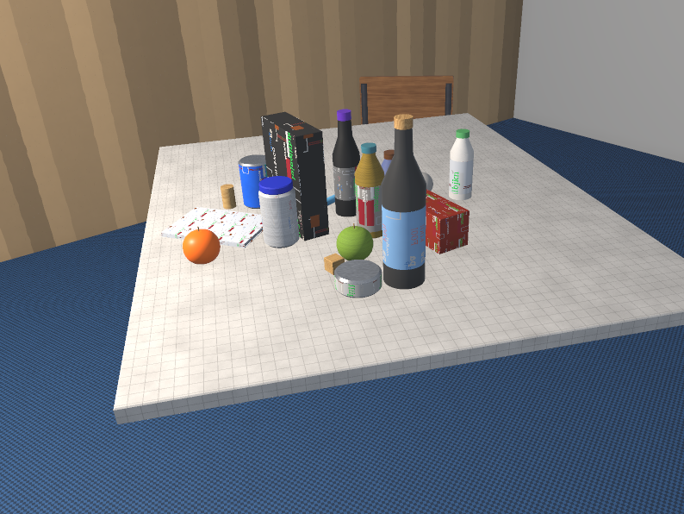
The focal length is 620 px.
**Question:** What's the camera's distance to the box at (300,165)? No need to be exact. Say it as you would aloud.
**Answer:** One hundred twenty-one centimetres

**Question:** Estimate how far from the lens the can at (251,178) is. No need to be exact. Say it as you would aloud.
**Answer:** One hundred forty-one centimetres

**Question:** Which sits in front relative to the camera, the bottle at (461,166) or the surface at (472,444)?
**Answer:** The bottle at (461,166)

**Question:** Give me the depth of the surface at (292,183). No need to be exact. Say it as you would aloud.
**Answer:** One hundred twenty-three centimetres

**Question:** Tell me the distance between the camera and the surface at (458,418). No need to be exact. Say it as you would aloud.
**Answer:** Two hundred five centimetres

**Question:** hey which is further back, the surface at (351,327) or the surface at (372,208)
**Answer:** The surface at (372,208)

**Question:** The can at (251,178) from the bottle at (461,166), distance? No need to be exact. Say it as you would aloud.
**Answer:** Forty-eight centimetres

